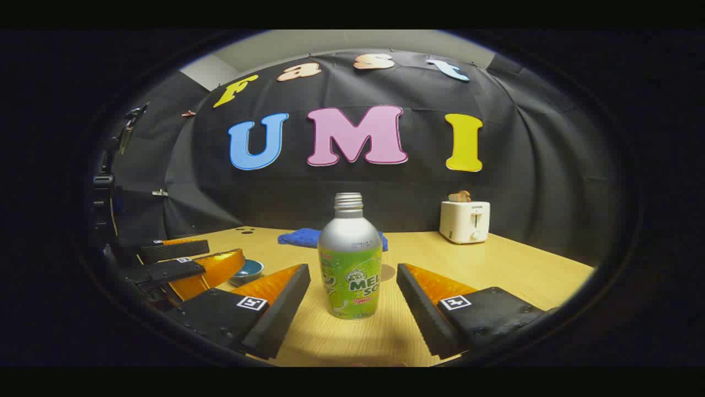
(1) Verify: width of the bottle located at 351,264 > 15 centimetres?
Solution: no
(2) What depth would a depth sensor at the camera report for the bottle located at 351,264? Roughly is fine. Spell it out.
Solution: seventeen centimetres
